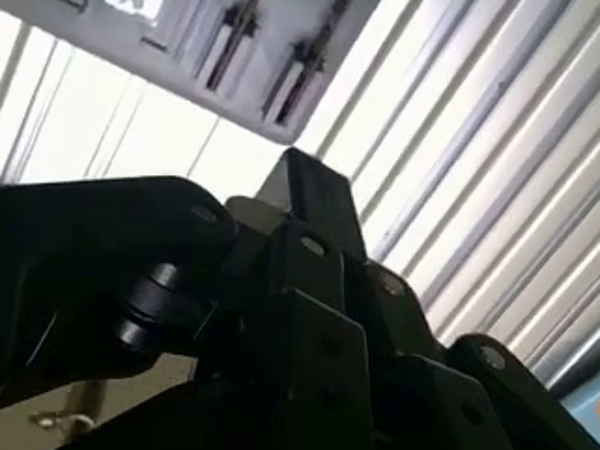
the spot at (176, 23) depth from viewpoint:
13.2 inches
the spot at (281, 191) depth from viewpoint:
5.9 inches
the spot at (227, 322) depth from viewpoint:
4.1 inches
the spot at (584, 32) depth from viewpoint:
13.9 inches
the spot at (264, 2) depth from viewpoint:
13.3 inches
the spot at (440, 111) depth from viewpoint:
14.7 inches
